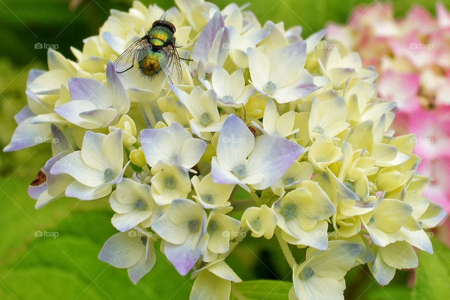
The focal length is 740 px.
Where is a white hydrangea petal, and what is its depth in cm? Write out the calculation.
Position in the image: (272, 158)
Opposite edges: (253, 186), (289, 141)
Size in pixels = sqrt((289 - 253)**2 + (186 - 141)**2) = 58 px
True size ~ 1.1 cm
Depth = focal length * true size / size in pixels = 740 * 1.1 / 58 = 14.0 cm
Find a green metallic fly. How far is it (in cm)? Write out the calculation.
Position in the image: (153, 53)
Opposite edges: (116, 69), (174, 44)
Size in pixels = sqrt((174 - 116)**2 + (69 - 44)**2) = 63 px
True size ~ 1.3 cm
Depth = focal length * true size / size in pixels = 740 * 1.3 / 63 = 15.3 cm
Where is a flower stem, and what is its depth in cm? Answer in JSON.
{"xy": [285, 249], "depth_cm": 14.5}
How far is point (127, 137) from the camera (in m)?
0.144
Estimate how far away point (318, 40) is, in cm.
17.3
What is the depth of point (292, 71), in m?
0.155
